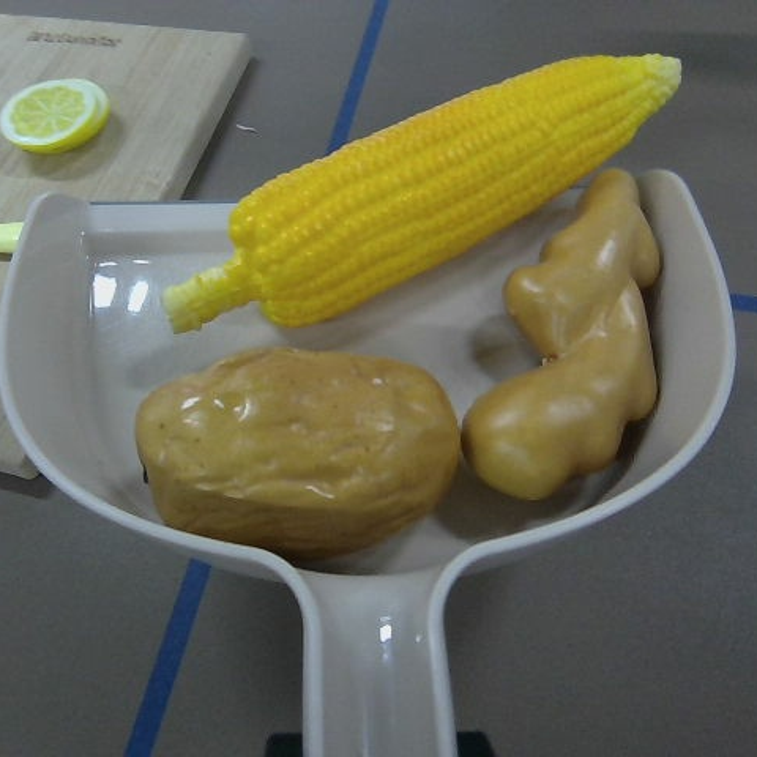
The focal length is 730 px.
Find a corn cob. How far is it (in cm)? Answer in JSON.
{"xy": [336, 229], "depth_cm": 21.3}
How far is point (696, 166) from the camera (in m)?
0.406
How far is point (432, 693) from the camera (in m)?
0.131
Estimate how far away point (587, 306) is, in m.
0.202
